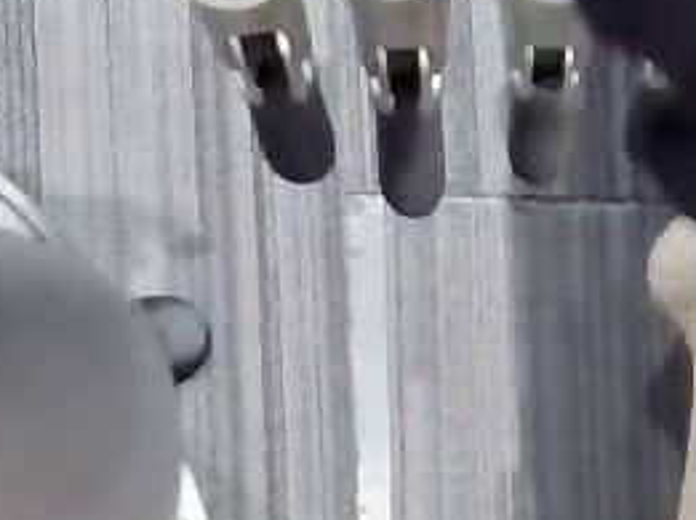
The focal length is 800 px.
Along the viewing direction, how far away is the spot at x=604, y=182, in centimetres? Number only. 66.4
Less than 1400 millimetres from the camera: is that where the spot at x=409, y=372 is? Yes
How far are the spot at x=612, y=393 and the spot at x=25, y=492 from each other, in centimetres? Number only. 54.1
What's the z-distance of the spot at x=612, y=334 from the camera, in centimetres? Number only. 64.8
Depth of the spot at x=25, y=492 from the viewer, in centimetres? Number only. 18.7
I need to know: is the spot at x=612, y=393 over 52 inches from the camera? No
